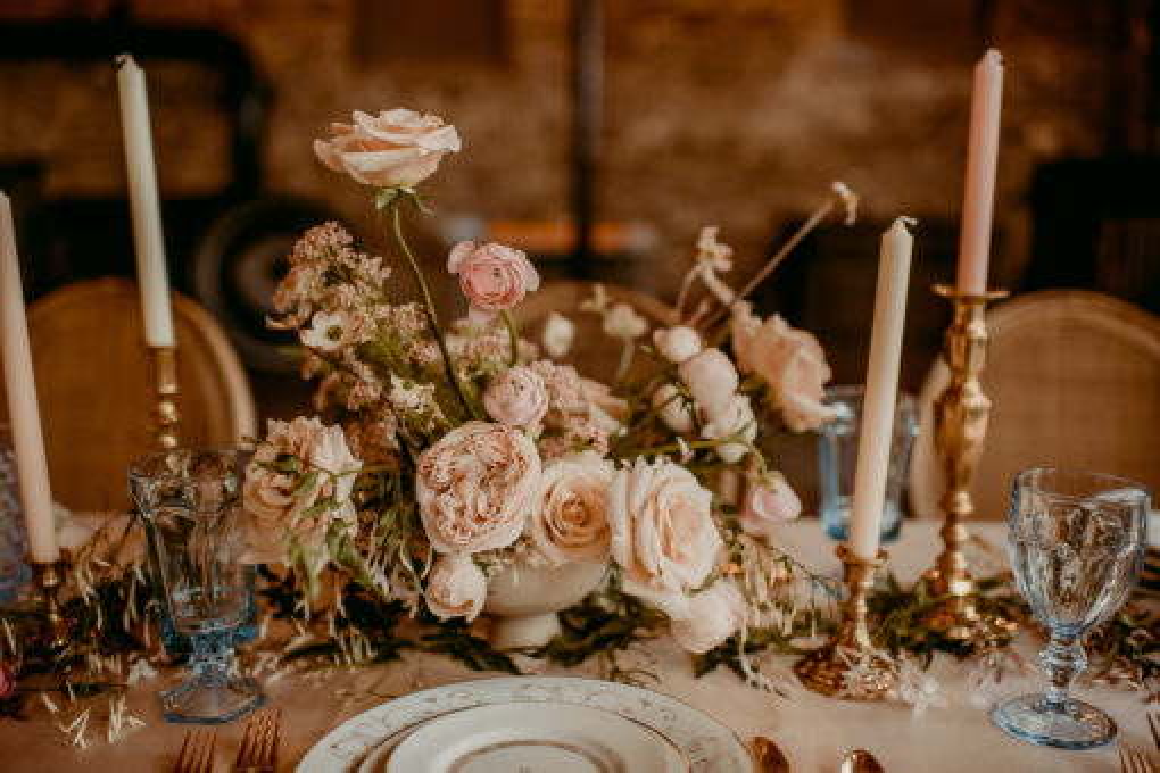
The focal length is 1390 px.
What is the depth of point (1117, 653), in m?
0.954
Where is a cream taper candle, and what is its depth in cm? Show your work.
Position in the image: (881, 392)
Endpoints: (863, 555), (899, 219)
Size in pixels = sqrt((899 - 863)**2 + (555 - 219)**2) = 338 px
Physical size ~ 21.6 cm
Distance = focal length * physical size / size in pixels = 1390 * 21.6 / 338 = 88.8 cm
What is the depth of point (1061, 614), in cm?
87.5
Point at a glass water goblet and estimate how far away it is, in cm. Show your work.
Position in the image: (1072, 587)
Endpoints: (1051, 744), (1086, 471)
Size in pixels = sqrt((1086 - 1051)**2 + (744 - 471)**2) = 275 px
Physical size ~ 17.2 cm
Distance = focal length * physical size / size in pixels = 1390 * 17.2 / 275 = 86.9 cm
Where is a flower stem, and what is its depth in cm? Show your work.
Position in the image: (428, 305)
Endpoints: (392, 198), (471, 417)
Size in pixels = sqrt((471 - 392)**2 + (417 - 198)**2) = 233 px
Physical size ~ 13.9 cm
Distance = focal length * physical size / size in pixels = 1390 * 13.9 / 233 = 82.9 cm
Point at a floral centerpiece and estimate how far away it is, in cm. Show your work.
Position in the image: (519, 424)
Endpoints: (274, 323), (797, 505)
Size in pixels = sqrt((797 - 274)**2 + (505 - 323)**2) = 554 px
Physical size ~ 34.5 cm
Distance = focal length * physical size / size in pixels = 1390 * 34.5 / 554 = 86.6 cm
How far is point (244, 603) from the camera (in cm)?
89.8
